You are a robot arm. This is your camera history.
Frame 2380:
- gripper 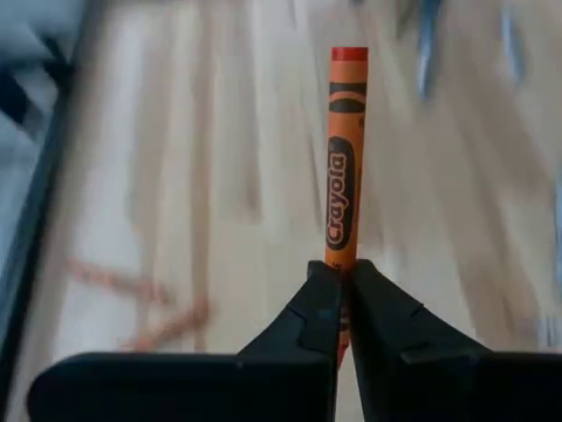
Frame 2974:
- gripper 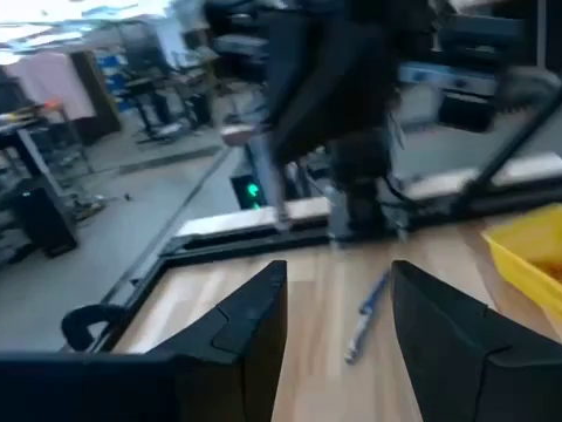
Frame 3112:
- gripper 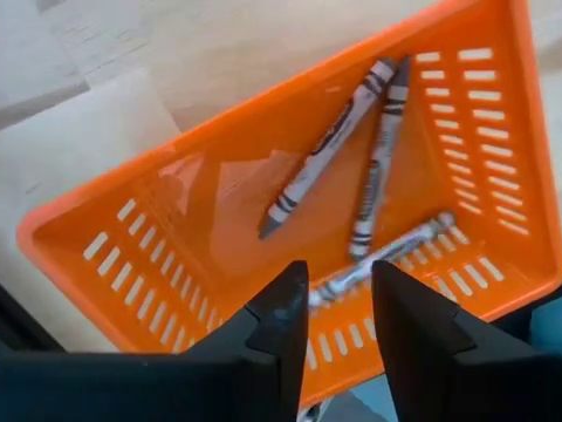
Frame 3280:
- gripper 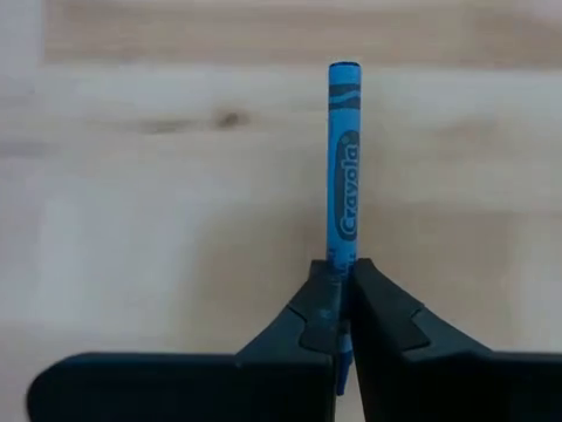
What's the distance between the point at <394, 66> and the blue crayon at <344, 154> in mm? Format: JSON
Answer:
{"estimate_mm": 43}
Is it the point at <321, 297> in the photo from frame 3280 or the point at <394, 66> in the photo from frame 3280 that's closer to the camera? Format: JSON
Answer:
{"estimate": "point at <321, 297> in the photo from frame 3280"}
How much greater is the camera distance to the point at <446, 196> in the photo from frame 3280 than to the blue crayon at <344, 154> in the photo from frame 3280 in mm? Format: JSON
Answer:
{"estimate_mm": 20}
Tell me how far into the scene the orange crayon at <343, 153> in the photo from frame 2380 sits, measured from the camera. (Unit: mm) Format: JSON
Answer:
{"estimate_mm": 90}
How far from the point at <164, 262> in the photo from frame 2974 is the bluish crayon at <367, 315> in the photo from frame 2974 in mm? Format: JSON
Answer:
{"estimate_mm": 399}
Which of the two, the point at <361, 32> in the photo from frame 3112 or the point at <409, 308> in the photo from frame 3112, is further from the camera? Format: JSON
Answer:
{"estimate": "point at <361, 32> in the photo from frame 3112"}
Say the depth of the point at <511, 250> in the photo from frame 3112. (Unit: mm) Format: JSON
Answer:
{"estimate_mm": 147}
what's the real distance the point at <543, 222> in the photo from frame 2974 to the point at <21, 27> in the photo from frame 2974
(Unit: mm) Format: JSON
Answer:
{"estimate_mm": 5894}
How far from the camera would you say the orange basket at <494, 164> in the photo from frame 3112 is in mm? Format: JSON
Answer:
{"estimate_mm": 134}
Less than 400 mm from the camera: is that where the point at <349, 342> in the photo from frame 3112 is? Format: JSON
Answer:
{"estimate": true}
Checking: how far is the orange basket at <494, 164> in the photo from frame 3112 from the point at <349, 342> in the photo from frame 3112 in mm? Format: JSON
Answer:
{"estimate_mm": 91}
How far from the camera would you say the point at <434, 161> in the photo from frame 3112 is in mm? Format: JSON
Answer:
{"estimate_mm": 169}
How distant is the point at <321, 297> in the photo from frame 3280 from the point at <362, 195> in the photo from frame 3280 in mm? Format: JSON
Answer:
{"estimate_mm": 48}
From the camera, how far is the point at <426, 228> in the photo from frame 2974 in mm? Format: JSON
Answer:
{"estimate_mm": 583}
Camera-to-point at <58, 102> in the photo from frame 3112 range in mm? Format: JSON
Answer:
{"estimate_mm": 149}
